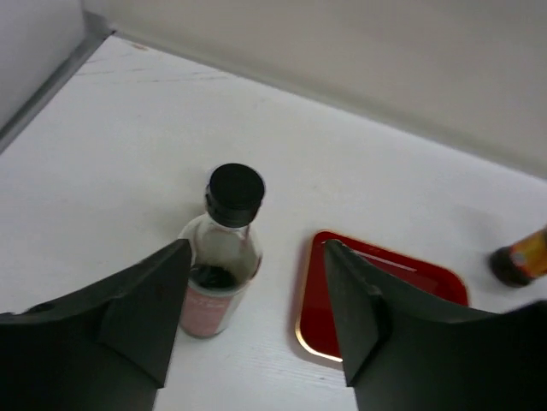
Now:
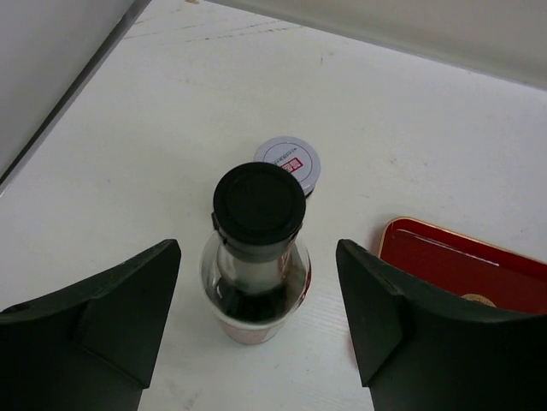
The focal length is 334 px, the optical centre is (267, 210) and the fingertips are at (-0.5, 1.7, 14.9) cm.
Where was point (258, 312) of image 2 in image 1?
[222, 283]
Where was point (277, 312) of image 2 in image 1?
[235, 283]
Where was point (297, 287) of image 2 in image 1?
[249, 266]
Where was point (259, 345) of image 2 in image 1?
[212, 338]
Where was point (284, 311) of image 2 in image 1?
[239, 284]
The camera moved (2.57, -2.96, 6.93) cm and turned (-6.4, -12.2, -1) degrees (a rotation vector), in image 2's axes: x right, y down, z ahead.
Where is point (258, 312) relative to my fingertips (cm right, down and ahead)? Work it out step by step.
In image 1: (222, 283)
Lens distortion: small
Without the rotation = (222, 283) rotated by (6.4, 12.2, 1) degrees = (293, 244)
Disparity in y = 244 − 312 = -68 px
Pixels from centre = 244 − 210 = 34 px
Depth = (focal length × move down − pixels from centre × move ahead) ÷ disparity = (334 × (-2.96) − 34 × 6.93) ÷ (-68) = (-988.64 − 235.62) ÷ (-68) = -1224.26 ÷ (-68) = 18.0 cm
Right of the camera = (x − centre x) × depth ÷ focal length = (258 − 267) × 18.0 ÷ 334 = -0.5 cm
Down from the camera = (y − centre y) × depth ÷ focal length = (312 − 210) × 18.0 ÷ 334 = 5.5 cm
From the fingertips = (right, down, depth) − fingertips = (-0.5, 5.5, 18.0) − (-0.5, 1.7, 14.9) = (0.0, 3.8, 3.1) cm
Between the fingers? no
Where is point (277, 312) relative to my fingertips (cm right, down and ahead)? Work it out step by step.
In image 1: (235, 283)
Lens distortion: small
Without the rotation = (235, 283) rotated by (6.4, 12.2, 1) degrees = (305, 245)
Disparity in y = 245 − 312 = -67 px
Pixels from centre = 245 − 210 = 35 px
Depth = (focal length × move down − pixels from centre × move ahead) ÷ disparity = (334 × (-2.96) − 35 × 6.93) ÷ (-67) = (-988.64 − 242.55) ÷ (-67) = -1231.19 ÷ (-67) = 18.4 cm
Right of the camera = (x − centre x) × depth ÷ focal length = (277 − 267) × 18.4 ÷ 334 = 0.6 cm
Down from the camera = (y − centre y) × depth ÷ focal length = (312 − 210) × 18.4 ÷ 334 = 5.6 cm
From the fingertips = (right, down, depth) − fingertips = (0.6, 5.6, 18.4) − (-0.5, 1.7, 14.9) = (1.1, 3.9, 3.5) cm
Between the fingers? no
